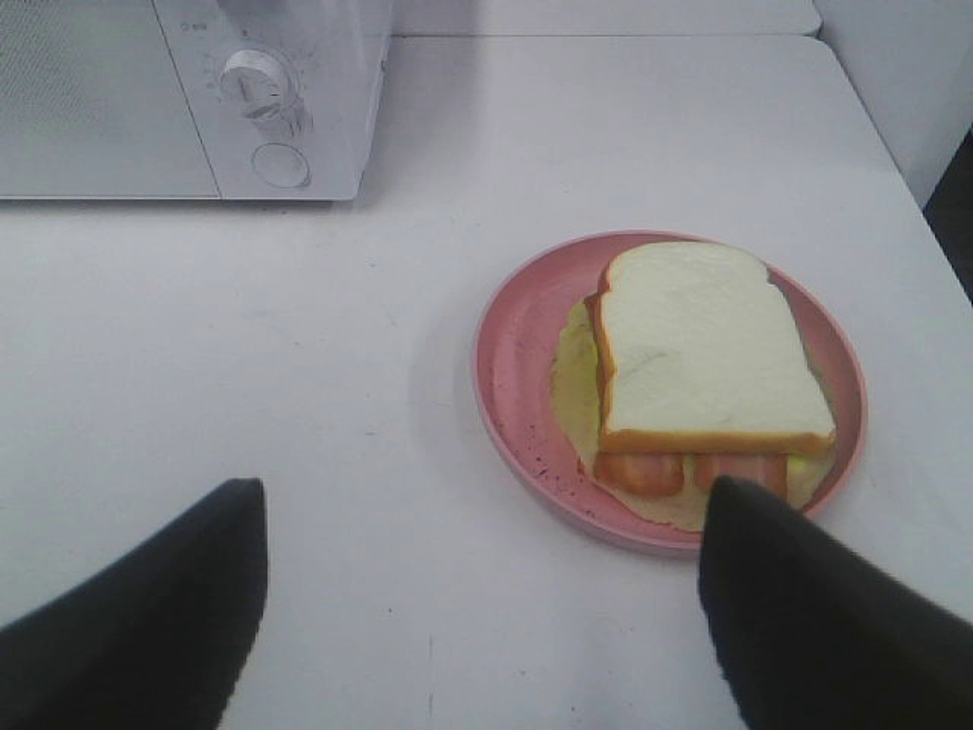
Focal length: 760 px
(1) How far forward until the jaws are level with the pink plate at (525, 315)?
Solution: approximately 33.4 centimeters
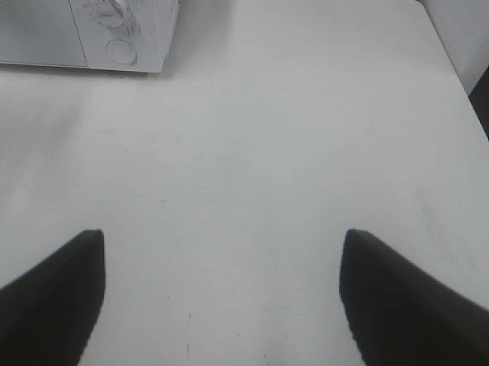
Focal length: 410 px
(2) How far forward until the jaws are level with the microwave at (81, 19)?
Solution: approximately 38.9 centimeters
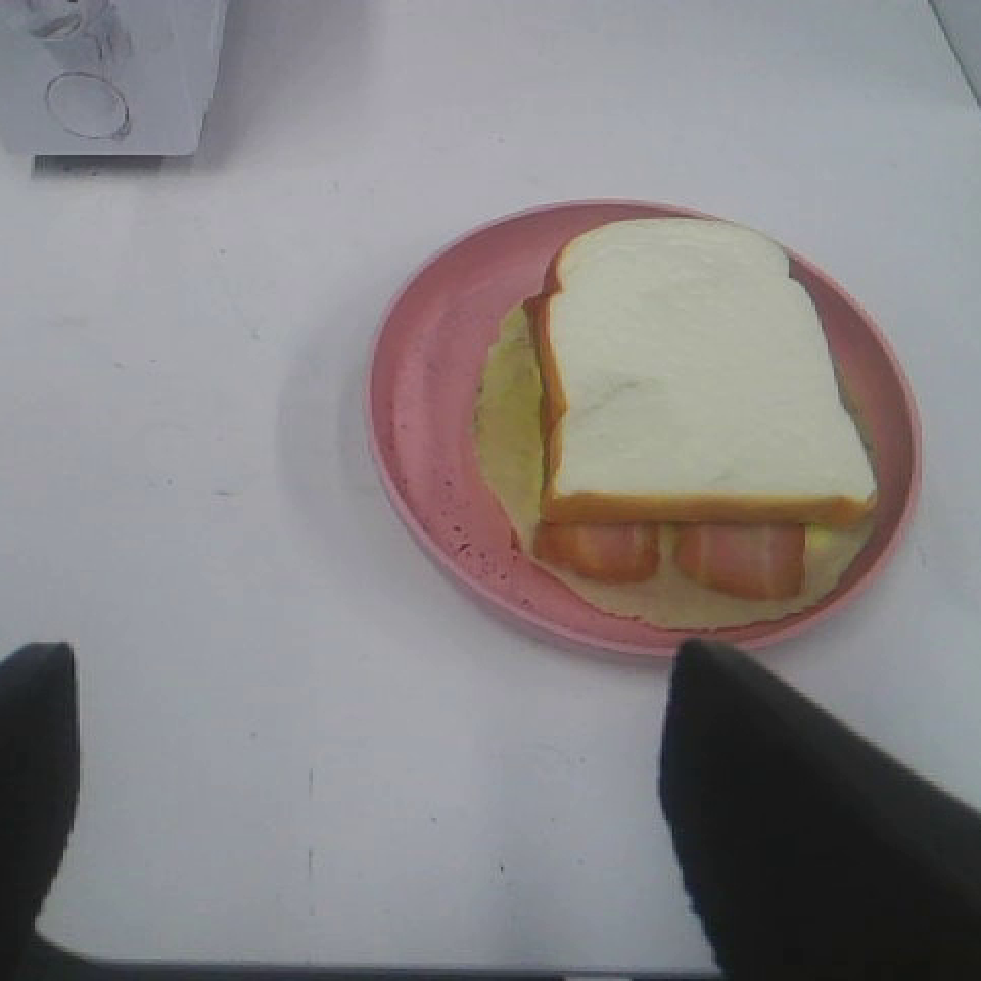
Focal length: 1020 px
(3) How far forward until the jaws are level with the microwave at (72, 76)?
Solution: approximately 38.3 centimeters
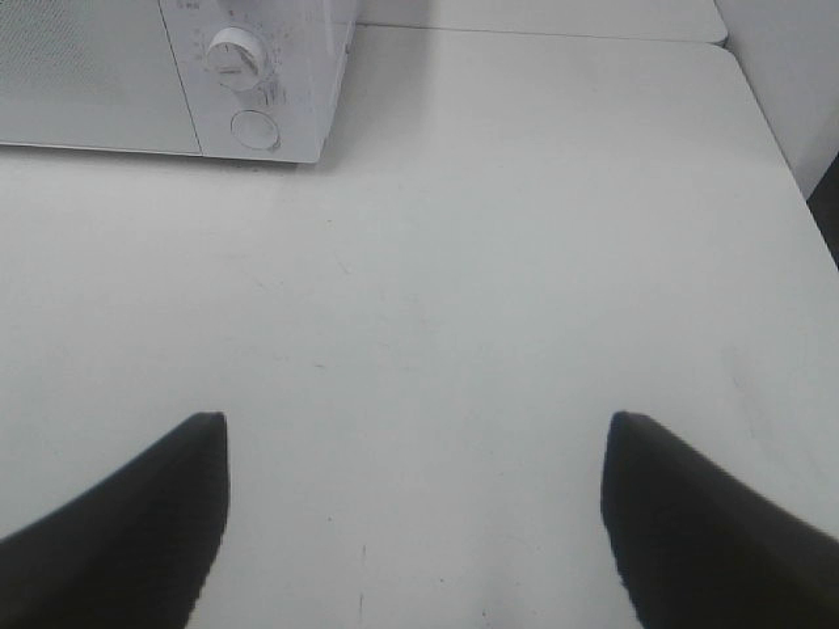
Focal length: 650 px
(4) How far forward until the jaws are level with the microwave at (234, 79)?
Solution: approximately 36.6 centimeters
